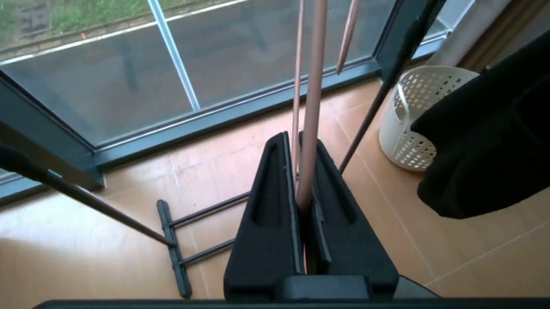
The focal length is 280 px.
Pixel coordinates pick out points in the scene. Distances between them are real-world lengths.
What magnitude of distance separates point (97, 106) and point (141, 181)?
0.343 meters

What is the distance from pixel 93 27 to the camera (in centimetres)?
79.9

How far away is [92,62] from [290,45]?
729 millimetres

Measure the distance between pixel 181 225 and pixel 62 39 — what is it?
28.70 inches

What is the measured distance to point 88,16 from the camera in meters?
0.772

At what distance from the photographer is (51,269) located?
3.350 ft

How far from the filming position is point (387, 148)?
48.06 inches

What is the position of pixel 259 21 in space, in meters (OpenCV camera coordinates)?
(-0.047, -0.474, 1.010)

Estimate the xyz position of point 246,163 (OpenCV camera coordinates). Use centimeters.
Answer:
(-11.8, 4.4, 123.7)

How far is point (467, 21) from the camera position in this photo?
3.699ft

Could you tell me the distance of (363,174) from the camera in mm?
1231

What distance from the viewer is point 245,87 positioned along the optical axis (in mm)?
1285

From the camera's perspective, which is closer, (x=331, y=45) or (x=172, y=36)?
(x=172, y=36)

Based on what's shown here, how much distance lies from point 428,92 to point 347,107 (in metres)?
0.357

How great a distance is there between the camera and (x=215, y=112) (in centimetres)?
129.3

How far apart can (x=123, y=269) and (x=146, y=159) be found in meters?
0.457

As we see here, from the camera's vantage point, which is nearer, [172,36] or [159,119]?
[172,36]

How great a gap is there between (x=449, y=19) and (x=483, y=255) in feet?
3.757

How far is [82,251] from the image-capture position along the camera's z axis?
105.2 centimetres

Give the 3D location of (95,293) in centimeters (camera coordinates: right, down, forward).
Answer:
(-63.6, 50.3, 99.5)
